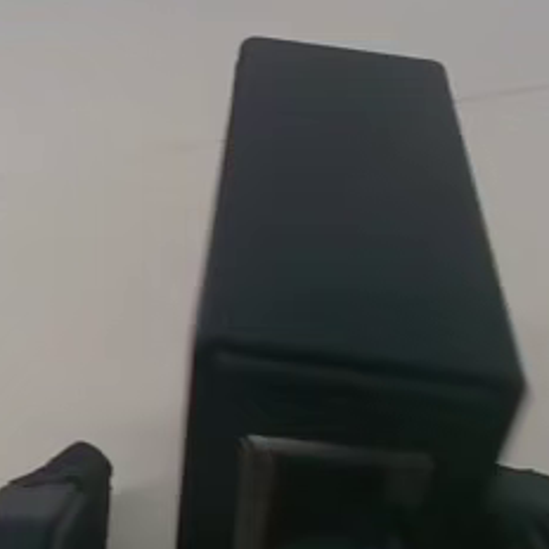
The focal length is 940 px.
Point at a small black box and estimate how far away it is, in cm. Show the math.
Position in the image: (339, 474)
Edge pixels: (187, 419), (498, 453)
Size in the image = √((498 - 187)² + (453 - 419)²) = 313 px
True size ≈ 2.2 cm
Distance from the camera = focal length × true size / size in the image = 940 × 2.2 / 313 = 6.6 cm
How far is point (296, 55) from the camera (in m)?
0.100
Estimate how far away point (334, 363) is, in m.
0.064
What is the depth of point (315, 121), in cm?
9.0
